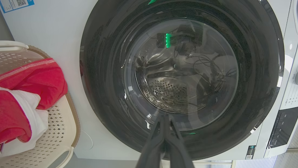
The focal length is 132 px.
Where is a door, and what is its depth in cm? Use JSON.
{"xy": [103, 81], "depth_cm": 30.6}
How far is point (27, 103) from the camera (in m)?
0.264
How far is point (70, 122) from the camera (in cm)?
37.2
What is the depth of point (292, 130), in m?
0.383
